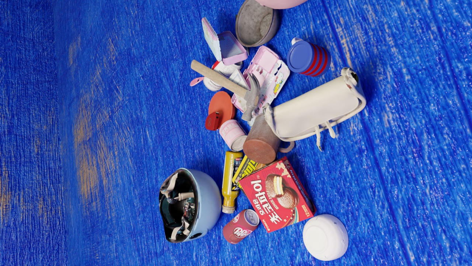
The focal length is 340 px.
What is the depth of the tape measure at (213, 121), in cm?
108.1
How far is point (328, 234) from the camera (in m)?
0.755
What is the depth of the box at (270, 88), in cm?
95.3
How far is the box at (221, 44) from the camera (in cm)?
99.2
